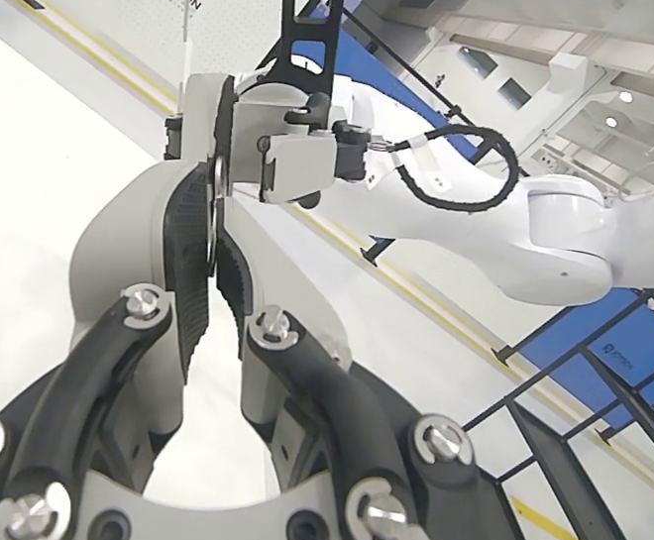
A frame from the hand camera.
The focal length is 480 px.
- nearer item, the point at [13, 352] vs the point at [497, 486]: the point at [13, 352]
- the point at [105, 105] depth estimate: 2.21 m
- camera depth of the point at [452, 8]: 6.46 m
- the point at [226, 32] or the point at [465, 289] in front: the point at [226, 32]
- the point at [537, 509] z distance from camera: 2.81 m
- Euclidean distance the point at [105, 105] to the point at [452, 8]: 5.80 m
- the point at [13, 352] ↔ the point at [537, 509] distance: 3.06 m
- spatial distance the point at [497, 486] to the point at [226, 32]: 2.73 m
